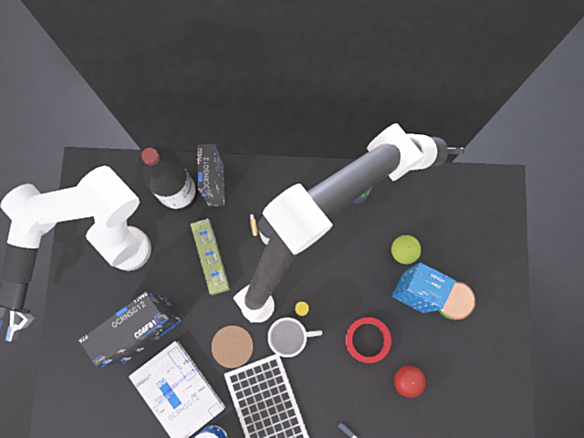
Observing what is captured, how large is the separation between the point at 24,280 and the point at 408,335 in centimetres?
83.8

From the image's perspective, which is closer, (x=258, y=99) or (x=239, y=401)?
(x=239, y=401)

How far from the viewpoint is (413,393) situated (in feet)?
4.270

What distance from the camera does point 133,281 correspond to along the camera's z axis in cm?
140.3

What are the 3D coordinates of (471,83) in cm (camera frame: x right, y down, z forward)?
(45.9, -34.7, 153.5)

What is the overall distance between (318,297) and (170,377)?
378 mm

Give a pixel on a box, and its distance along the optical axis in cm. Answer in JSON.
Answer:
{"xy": [423, 288], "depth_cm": 121.2}

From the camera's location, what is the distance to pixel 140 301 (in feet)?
3.908

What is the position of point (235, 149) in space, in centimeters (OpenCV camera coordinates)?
(-20.2, -25.1, 215.8)

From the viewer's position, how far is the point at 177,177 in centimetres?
121.5

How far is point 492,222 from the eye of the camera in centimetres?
143.0

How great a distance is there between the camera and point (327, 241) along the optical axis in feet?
4.664

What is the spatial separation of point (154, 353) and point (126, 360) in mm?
64

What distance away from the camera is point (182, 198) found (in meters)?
1.338

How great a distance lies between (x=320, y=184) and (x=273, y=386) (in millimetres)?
733

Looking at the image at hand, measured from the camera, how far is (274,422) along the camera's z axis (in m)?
1.325

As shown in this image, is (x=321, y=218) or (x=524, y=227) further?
(x=524, y=227)

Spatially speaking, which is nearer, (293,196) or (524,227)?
(293,196)
